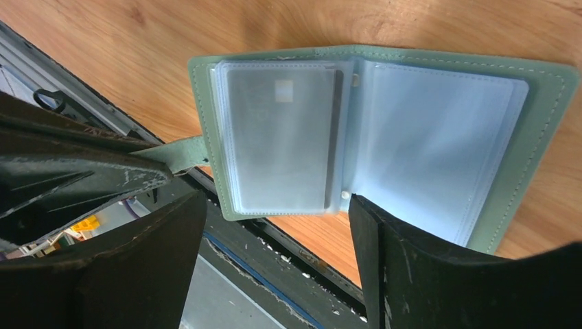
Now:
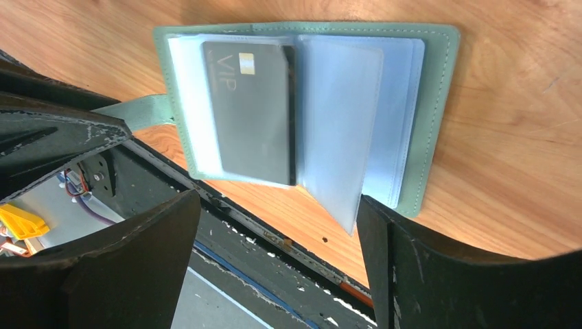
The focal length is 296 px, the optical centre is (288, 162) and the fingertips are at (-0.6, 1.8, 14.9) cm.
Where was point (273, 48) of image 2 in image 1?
[318, 74]
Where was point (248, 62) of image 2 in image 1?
[285, 89]
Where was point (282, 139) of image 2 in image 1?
[319, 166]
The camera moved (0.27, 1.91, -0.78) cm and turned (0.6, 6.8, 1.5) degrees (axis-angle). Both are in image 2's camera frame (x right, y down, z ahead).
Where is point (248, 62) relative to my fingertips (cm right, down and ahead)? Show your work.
Match in image 1: (285, 89)
Lens distortion: small
Without the rotation = (285, 89) rotated by (-0.6, -6.8, -1.5) degrees = (248, 92)
Disparity in y = 92 - 62 = 30 px
Pixels from centre = 92 - 162 = -70 px
Depth = (focal length * move down - pixels from centre * move ahead) / disparity = (296 * 1.91 - (-70) * (-0.78)) / 30 = (565.36 - 54.6) / 30 = 510.76 / 30 = 17.0 cm
Right of the camera = (x - centre x) * depth / focal length = (248 - 288) * 17.0 / 296 = -2.3 cm
Down from the camera = (y - centre y) * depth / focal length = (62 - 162) * 17.0 / 296 = -5.7 cm
From the fingertips = (right, down, depth) - fingertips = (-2.3, -5.7, 17.0) - (-0.6, 1.8, 14.9) = (-1.7, -7.5, 2.1) cm
If I closed now, would that point be between the fingertips? no
